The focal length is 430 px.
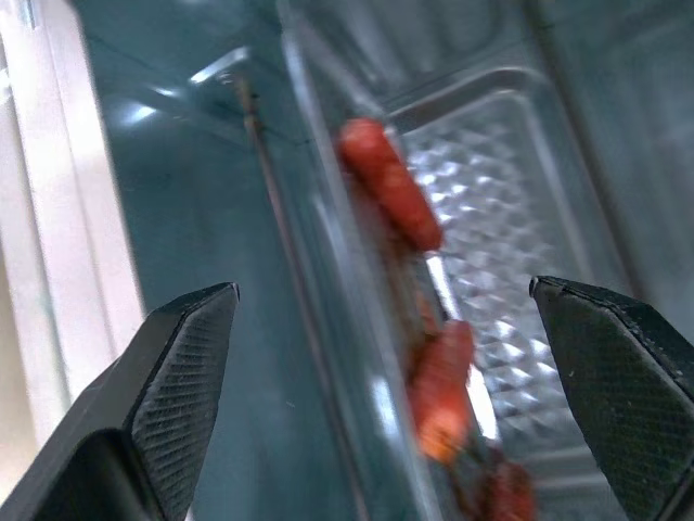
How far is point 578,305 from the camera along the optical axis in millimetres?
83

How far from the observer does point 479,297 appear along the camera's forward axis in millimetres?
289

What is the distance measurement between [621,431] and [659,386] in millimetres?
13

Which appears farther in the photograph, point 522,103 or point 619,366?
point 522,103

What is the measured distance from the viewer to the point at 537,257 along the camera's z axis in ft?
0.924

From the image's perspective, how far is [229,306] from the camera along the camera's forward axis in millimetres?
95

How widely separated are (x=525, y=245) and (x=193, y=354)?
0.258 meters

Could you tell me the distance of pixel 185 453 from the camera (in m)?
0.069

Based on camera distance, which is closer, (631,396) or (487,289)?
(631,396)

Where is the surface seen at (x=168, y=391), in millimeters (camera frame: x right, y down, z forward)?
(-27, 20, 65)

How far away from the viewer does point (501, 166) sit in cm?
29.1

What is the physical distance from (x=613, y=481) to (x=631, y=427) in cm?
1.3

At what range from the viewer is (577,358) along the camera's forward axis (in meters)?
0.084

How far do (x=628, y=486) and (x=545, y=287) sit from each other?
0.139 ft

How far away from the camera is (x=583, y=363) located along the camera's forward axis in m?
0.082

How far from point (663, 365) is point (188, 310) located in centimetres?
7.7

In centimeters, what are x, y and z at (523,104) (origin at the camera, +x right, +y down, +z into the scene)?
(12.1, -10.3, 28.4)

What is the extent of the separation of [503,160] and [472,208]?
3.9 cm

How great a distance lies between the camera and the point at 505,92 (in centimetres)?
28.7

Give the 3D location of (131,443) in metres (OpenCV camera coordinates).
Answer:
(-0.028, 0.025, 0.057)
